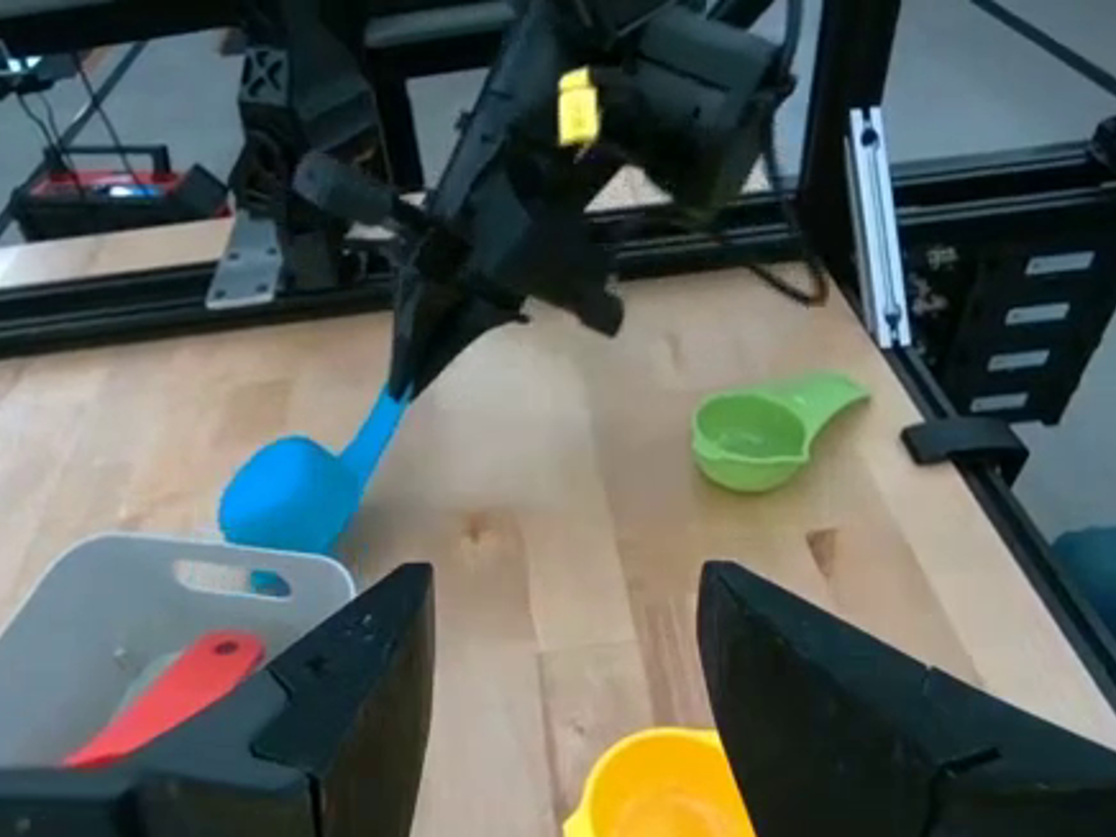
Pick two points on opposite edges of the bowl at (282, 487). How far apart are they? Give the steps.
True span ≈ 5.4 cm
Edges: (263, 446), (362, 494)
Span in pixels = √((362 - 263)² + (494 - 446)²) = 110 px
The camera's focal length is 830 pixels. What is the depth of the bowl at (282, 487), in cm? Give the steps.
Distance from the camera = focal length × true span / span in pixels = 830 × 5.4 / 110 = 40.7 cm
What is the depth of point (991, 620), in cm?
36.7
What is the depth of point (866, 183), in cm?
51.7
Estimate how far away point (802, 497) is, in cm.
43.2
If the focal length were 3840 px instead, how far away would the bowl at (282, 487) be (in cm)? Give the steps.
Distance from the camera = focal length × true span / span in pixels = 3840 × 5.4 / 110 = 188.5 cm
